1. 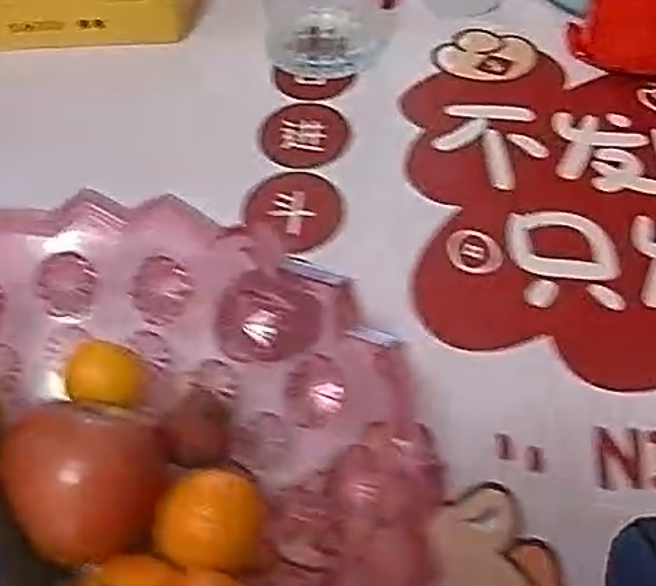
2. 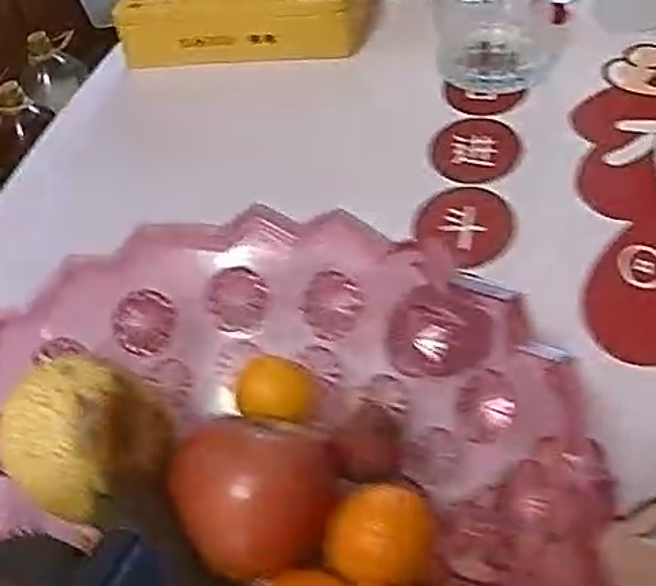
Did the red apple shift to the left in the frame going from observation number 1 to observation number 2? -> no
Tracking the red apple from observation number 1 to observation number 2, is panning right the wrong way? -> no
